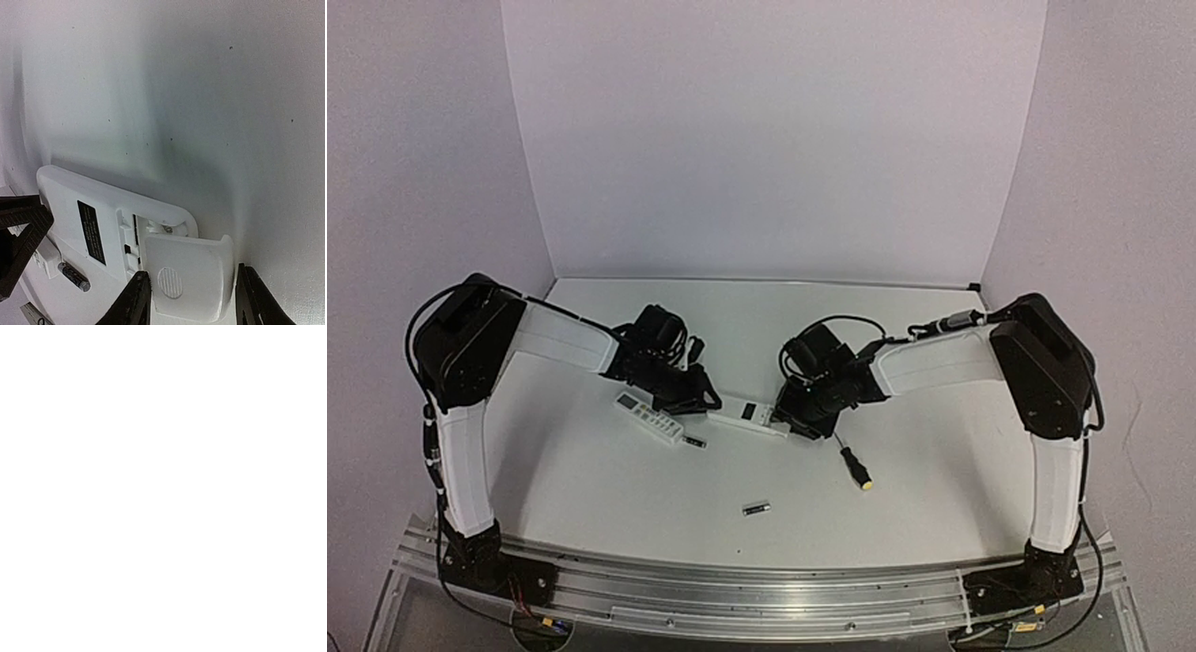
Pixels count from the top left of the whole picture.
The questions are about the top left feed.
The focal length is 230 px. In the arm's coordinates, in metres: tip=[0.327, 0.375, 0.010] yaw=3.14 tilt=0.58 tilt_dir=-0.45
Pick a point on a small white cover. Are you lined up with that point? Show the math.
Small white cover: pixel (185, 271)
Going straight down, the gripper lands at: (192, 281)
Gap right in the image ≈ 0.001 m
Gap up in the image ≈ 0.011 m
Image right, in the arm's axes = (cos(yaw), sin(yaw)) = (cos(3.14), sin(3.14)) = (-1.000, 0.002)
Image up, in the arm's axes = (-sin(yaw), cos(yaw)) = (-0.002, -1.000)
Move = gap right × image right + gap up × image up = 0.001 × (-1.000, 0.002) + 0.011 × (-0.002, -1.000) = (-0.001, -0.011) m
New position = tip + move = (0.327, 0.375) + (-0.001, -0.011) = (0.326, 0.364) m
Distance to move = √((-0.001)² + (-0.011)²) = 0.011 m
Lined up (within 0.02 m)? 0.011 < 0.02, so yes
